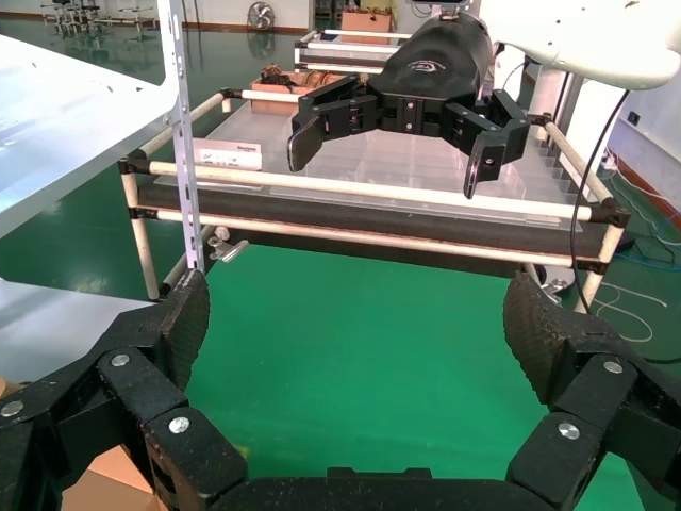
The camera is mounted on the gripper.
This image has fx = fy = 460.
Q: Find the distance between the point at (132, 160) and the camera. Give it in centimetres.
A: 103.5 centimetres.
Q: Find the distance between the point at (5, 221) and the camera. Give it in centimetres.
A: 37.2 centimetres.
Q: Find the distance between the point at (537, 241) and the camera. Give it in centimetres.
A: 97.4 centimetres.
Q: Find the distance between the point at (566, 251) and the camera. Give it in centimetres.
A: 96.6 centimetres.
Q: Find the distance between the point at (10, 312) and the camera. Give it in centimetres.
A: 81.8 centimetres.
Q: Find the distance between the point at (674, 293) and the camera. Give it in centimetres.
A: 218.6 centimetres.
